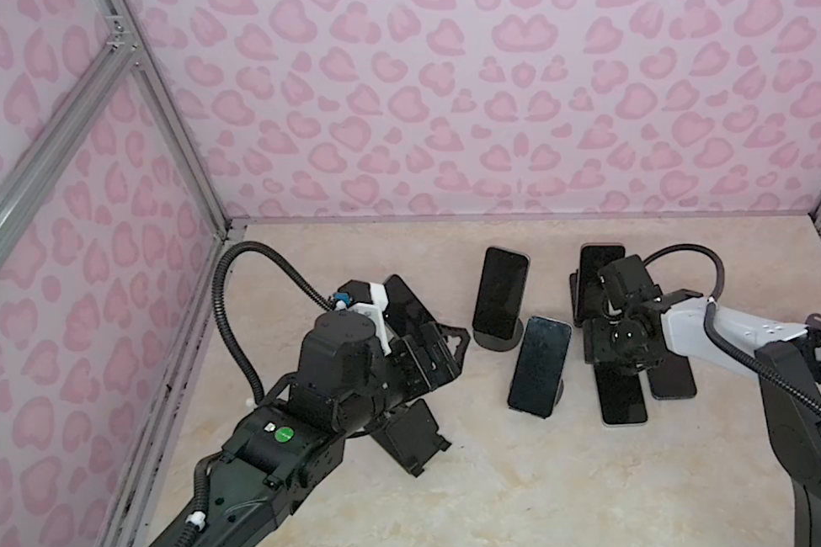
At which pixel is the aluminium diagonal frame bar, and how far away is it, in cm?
(118, 64), 88.3 cm
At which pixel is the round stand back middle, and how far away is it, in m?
(493, 342), 1.035 m
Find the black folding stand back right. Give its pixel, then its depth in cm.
(577, 317), 107.4 cm
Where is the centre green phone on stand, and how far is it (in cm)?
(543, 351), 94.0 cm
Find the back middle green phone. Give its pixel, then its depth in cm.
(503, 274), 96.8 cm
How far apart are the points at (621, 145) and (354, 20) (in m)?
0.504
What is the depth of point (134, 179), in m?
0.991
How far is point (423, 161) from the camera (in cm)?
116.0
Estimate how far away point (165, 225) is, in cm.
107.4
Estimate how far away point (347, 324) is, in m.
0.585
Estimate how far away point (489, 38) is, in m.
0.991
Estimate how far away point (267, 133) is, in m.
1.110
